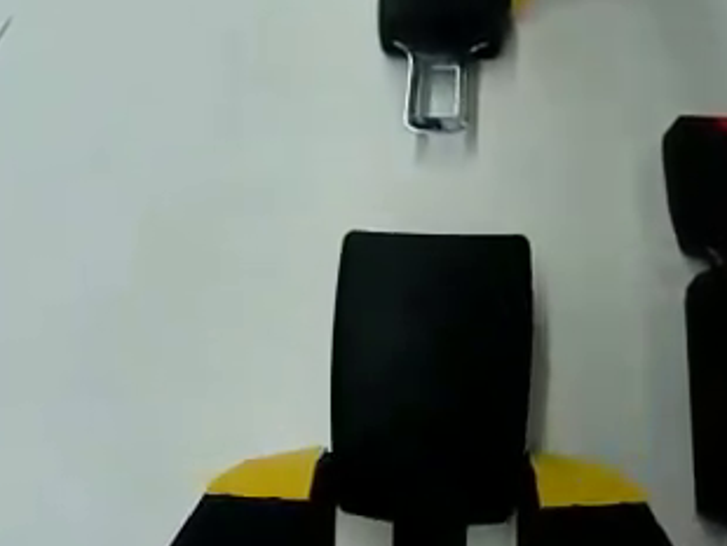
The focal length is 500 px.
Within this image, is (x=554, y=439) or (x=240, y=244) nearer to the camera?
(x=554, y=439)

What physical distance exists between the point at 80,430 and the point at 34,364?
38 mm

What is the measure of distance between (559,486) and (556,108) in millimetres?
134

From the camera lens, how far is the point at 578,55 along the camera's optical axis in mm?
173

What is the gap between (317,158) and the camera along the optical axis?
0.578 feet

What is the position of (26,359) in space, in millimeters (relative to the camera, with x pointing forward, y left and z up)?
(172, 142, -40)

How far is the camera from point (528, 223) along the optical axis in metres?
0.154

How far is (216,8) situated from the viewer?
21.8cm

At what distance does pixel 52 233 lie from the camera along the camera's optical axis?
0.189 meters

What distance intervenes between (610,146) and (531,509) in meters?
0.130

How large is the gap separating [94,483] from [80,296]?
0.073 metres

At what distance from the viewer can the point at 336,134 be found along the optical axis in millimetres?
178

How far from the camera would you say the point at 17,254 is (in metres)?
0.191

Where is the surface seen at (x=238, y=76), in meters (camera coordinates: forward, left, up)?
(0.198, 0.056, 0.083)

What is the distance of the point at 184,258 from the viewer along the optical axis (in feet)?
0.566

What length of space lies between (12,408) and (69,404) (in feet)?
0.119

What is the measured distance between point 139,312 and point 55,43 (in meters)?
0.202

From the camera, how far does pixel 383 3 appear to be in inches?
6.94

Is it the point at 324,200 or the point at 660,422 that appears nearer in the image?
the point at 660,422

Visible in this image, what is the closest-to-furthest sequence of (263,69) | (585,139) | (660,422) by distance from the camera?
(660,422)
(585,139)
(263,69)

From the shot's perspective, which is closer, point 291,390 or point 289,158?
point 291,390

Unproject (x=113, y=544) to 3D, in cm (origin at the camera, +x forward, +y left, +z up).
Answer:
(14.3, 9.1, -9.9)

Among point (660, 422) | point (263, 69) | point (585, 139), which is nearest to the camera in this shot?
point (660, 422)
